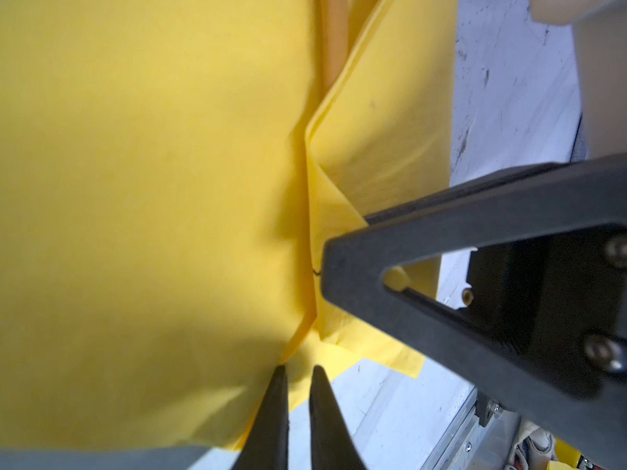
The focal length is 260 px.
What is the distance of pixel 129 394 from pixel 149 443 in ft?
0.054

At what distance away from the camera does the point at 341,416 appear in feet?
0.232

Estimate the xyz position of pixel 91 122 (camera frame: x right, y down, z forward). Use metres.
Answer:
(-0.041, -0.020, 0.047)

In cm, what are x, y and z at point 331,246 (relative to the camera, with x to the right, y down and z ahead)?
(0.4, 0.3, 6.7)

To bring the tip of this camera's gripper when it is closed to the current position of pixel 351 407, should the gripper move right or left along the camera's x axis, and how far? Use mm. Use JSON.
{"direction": "right", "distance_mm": 24}

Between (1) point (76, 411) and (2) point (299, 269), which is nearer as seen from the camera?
(1) point (76, 411)

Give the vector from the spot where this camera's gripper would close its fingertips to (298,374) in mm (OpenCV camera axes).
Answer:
(-1, -1, 5)

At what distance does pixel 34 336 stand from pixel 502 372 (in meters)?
0.101

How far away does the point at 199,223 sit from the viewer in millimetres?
64

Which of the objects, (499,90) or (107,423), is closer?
(107,423)

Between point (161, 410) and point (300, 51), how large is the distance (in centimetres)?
9.6

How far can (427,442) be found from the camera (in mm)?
221

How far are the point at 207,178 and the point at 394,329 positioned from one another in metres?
0.058

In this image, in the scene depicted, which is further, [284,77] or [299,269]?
[299,269]

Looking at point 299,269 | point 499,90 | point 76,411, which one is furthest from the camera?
point 499,90

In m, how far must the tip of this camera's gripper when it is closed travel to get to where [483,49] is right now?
0.174

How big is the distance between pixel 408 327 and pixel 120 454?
0.266ft

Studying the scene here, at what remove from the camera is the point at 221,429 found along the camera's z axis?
84 millimetres

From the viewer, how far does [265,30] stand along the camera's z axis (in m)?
0.060

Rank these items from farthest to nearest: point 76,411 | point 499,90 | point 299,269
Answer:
point 499,90 → point 299,269 → point 76,411

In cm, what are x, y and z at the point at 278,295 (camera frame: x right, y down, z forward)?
(-1.2, 1.8, 8.7)

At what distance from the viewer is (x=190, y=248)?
65 mm

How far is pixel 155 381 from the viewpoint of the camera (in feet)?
0.222

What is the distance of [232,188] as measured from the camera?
66 millimetres

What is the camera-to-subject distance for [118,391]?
62 millimetres

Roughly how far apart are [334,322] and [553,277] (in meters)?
0.061

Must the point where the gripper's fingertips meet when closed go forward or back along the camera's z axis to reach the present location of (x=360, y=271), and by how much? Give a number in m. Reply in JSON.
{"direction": "back", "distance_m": 0.027}
